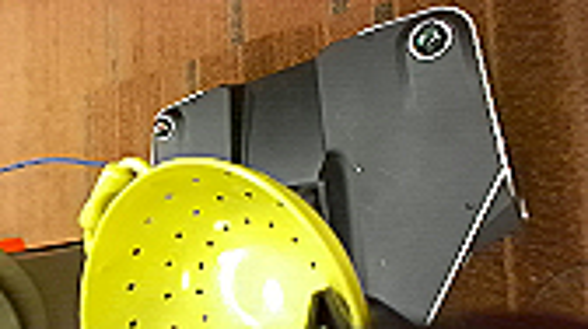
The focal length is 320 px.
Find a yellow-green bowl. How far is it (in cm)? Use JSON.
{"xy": [211, 253], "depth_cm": 15.8}
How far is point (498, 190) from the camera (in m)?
0.37
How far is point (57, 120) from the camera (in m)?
1.42
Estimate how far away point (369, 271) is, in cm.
42.5
